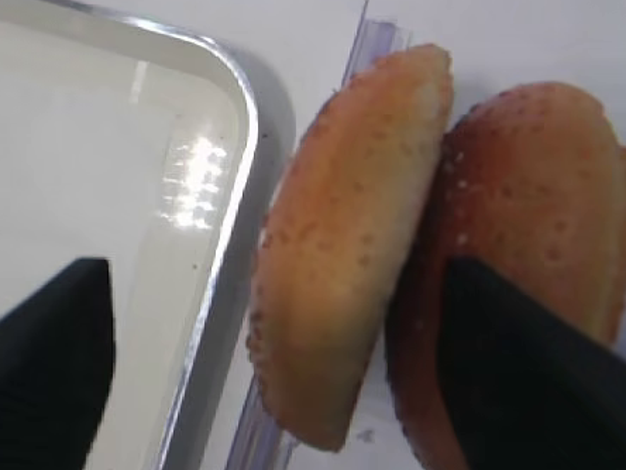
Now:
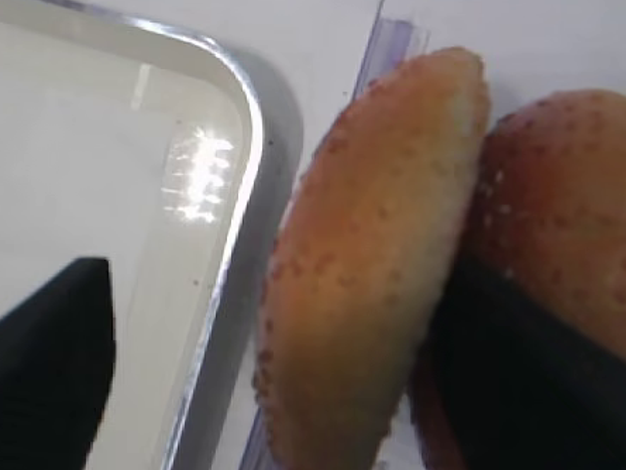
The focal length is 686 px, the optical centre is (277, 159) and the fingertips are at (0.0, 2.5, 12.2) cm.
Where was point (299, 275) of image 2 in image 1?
[285, 242]
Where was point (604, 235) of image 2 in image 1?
[541, 202]
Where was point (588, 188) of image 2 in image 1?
[531, 163]
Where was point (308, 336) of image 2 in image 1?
[293, 295]
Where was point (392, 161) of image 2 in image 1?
[367, 143]
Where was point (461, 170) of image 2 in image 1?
[426, 150]
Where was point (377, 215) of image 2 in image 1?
[353, 189]
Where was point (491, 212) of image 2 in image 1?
[451, 187]
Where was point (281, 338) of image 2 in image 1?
[270, 298]
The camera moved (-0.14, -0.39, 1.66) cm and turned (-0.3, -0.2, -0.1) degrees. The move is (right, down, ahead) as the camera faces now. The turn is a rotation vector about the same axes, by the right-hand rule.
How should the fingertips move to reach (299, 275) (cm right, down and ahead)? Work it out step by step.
Same point in image 1: (285, 242)
Lens distortion: small
With the camera's turn undone = (285, 242) rotated by (0.3, 0.2, 0.1) degrees = (287, 238)
Disparity in y = 238 - 275 = -37 px
Pixels from centre = 238 - 159 = 79 px
Depth = (focal length · move down - pixels from centre · move ahead) / disparity = (686 · (-0.39) - 79 · 1.66) / (-37) = (-267.54 - 131.14) / (-37) = -398.68 / (-37) = 10.8 cm
Right of the camera = (x - centre x) · depth / focal length = (299 - 277) · 10.8 / 686 = 0.3 cm
Down from the camera = (y - centre y) · depth / focal length = (275 - 159) · 10.8 / 686 = 1.8 cm
From the fingertips = (right, down, depth) - fingertips = (0.3, 1.8, 10.8) - (0.0, 2.5, 12.2) = (0.3, -0.7, -1.4) cm
Would the fingertips close on that exact spot? maybe
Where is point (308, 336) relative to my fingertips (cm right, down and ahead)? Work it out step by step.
Same point in image 1: (293, 295)
Lens distortion: small
With the camera's turn undone = (293, 295) rotated by (0.3, 0.2, 0.1) degrees = (295, 291)
Disparity in y = 291 - 336 = -45 px
Pixels from centre = 291 - 159 = 132 px
Depth = (focal length · move down - pixels from centre · move ahead) / disparity = (686 · (-0.39) - 132 · 1.66) / (-45) = (-267.54 - 219.12) / (-45) = -486.66 / (-45) = 10.8 cm
Right of the camera = (x - centre x) · depth / focal length = (308 - 277) · 10.8 / 686 = 0.5 cm
Down from the camera = (y - centre y) · depth / focal length = (336 - 159) · 10.8 / 686 = 2.8 cm
From the fingertips = (right, down, depth) - fingertips = (0.5, 2.8, 10.8) - (0.0, 2.5, 12.2) = (0.5, 0.3, -1.4) cm
Would the fingertips close on that exact spot? yes
